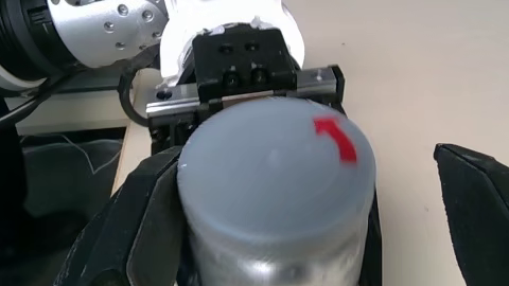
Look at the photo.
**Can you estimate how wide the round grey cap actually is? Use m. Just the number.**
0.053

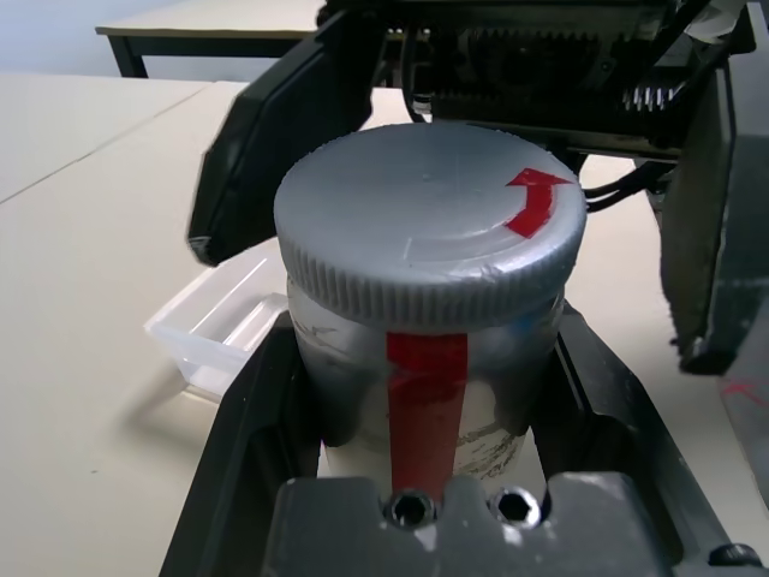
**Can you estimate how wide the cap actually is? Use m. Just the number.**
0.049

